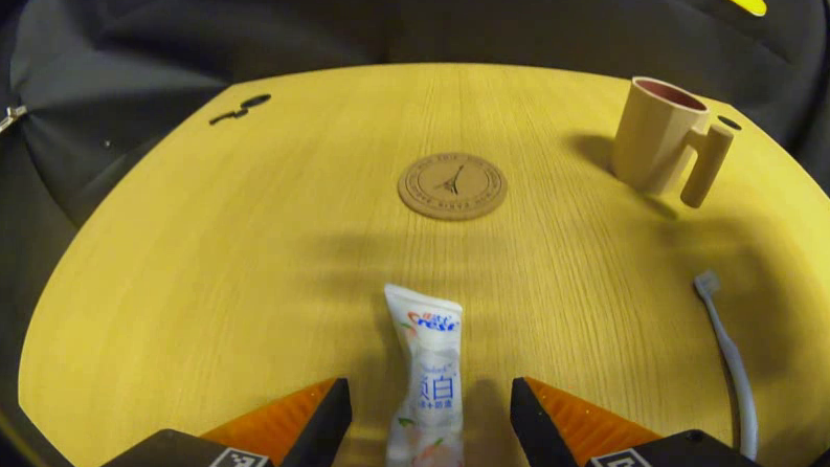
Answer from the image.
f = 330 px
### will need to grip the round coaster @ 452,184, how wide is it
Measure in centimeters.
9.0 cm

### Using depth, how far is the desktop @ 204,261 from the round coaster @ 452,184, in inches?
8.5 in

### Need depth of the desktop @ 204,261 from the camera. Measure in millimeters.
220 mm

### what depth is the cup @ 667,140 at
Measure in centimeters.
22.7 cm

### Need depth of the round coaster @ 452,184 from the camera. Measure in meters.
0.274 m

